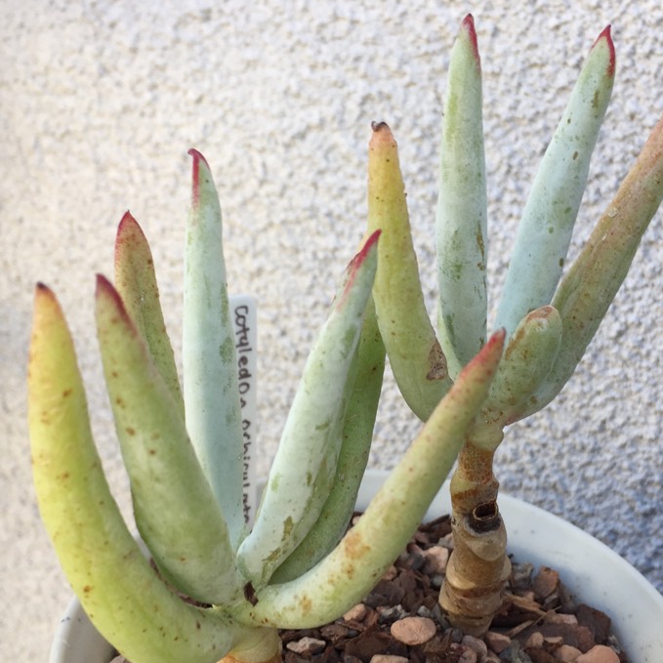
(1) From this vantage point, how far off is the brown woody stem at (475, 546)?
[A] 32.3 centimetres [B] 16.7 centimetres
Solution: [A]
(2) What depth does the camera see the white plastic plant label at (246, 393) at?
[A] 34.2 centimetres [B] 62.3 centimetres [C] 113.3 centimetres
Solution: [A]
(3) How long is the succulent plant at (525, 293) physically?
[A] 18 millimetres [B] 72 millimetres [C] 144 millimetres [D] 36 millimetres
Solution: [C]
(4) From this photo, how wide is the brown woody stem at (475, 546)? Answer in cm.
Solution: 1.3 centimetres
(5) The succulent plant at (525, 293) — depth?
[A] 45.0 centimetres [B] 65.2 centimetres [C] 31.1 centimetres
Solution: [C]
